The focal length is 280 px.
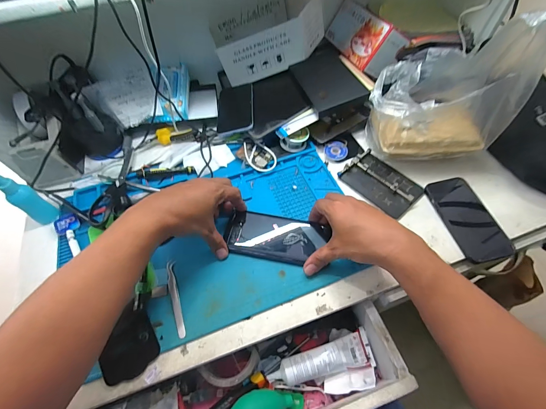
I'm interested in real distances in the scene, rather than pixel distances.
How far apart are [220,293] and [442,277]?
0.948 feet

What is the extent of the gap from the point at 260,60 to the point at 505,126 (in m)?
0.456

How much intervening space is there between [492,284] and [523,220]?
38.9cm

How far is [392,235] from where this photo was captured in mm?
335

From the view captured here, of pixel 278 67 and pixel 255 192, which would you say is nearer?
pixel 255 192

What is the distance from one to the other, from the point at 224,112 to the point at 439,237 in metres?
0.462

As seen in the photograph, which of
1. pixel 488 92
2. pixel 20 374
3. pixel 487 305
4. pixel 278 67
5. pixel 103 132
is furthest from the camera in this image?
pixel 278 67

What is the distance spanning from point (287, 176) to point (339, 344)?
11.48 inches

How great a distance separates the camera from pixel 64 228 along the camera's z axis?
0.462 m

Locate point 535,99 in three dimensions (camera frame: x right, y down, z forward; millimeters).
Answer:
(454, -181, 484)

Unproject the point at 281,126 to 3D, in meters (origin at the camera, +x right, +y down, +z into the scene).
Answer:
(0.017, -0.146, 0.527)

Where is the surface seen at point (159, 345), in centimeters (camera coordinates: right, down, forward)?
(-15.2, 19.0, 37.5)

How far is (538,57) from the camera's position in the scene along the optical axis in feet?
1.186

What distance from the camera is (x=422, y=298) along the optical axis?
0.312 meters

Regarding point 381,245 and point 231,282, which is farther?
point 231,282

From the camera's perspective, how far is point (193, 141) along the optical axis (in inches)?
22.02

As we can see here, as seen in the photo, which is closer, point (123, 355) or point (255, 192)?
point (123, 355)

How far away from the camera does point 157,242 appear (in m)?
0.342

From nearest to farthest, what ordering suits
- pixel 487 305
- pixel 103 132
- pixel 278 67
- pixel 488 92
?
pixel 487 305
pixel 488 92
pixel 103 132
pixel 278 67

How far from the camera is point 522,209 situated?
0.474 m

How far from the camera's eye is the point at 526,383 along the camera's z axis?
0.265 meters

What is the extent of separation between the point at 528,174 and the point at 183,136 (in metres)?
0.633

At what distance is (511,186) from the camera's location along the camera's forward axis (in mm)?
491
